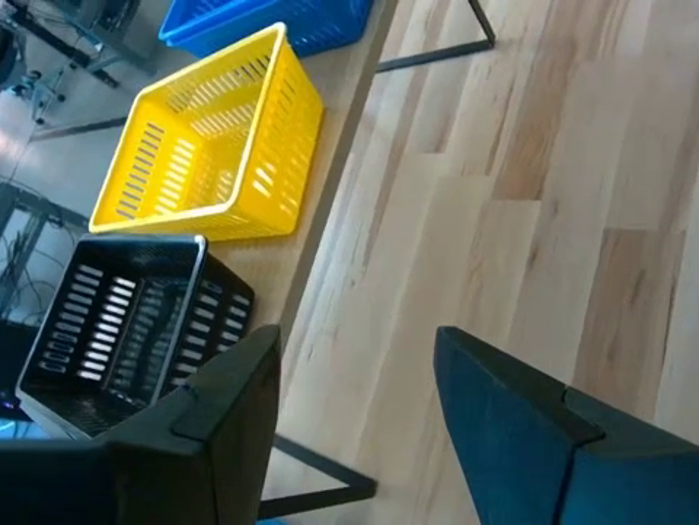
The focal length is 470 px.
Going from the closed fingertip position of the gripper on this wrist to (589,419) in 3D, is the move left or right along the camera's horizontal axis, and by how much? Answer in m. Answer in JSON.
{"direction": "right", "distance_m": 0.029}

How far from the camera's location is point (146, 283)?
349mm

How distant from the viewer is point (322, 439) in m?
0.388

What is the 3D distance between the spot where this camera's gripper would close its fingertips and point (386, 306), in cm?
29.4

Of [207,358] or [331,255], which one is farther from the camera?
[331,255]

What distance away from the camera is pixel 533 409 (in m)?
0.069

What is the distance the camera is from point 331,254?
45.9 centimetres

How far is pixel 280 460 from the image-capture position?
404mm

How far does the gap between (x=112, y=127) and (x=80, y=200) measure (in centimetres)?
56.8

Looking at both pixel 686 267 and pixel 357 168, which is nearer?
pixel 686 267

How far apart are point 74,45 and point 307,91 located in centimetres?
435.8

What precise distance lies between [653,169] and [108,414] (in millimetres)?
390

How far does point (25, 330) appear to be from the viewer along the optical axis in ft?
8.560

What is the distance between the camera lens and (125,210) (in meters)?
0.327

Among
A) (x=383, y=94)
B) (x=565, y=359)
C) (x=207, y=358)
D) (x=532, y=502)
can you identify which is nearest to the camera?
(x=532, y=502)

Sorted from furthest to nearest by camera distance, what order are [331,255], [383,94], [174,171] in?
[383,94]
[331,255]
[174,171]

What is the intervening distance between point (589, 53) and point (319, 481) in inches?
15.80

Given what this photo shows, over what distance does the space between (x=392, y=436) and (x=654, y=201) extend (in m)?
0.241

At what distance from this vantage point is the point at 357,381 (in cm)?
39.1

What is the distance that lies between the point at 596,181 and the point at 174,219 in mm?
285

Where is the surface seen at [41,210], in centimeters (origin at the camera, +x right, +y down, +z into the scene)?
(-200.2, -33.7, 293.4)

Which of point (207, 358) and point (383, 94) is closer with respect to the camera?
point (207, 358)

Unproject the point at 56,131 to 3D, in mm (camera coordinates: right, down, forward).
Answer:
(-2557, -1136, 3945)

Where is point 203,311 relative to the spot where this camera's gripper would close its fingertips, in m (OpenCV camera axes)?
(-0.079, 0.005, 0.126)

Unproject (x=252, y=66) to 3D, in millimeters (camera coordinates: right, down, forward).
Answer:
(-61, -122, 291)

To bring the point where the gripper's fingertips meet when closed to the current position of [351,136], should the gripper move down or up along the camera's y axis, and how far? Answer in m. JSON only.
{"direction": "up", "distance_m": 0.097}

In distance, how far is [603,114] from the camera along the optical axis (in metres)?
0.355
